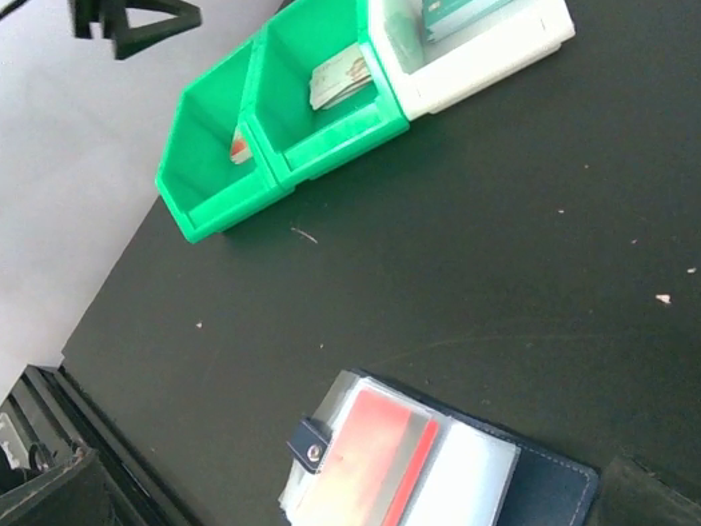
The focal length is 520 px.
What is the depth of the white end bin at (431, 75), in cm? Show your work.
True size ≈ 12.0 cm
Opposite edges: (377, 50), (554, 50)
Apparent size = 554 - 377 = 177 px
Depth = focal length * true size / apparent size = 520 * 12.0 / 177 = 35.3 cm
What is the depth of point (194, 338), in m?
0.472
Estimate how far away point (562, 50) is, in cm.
35.9
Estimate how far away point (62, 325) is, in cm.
69.3
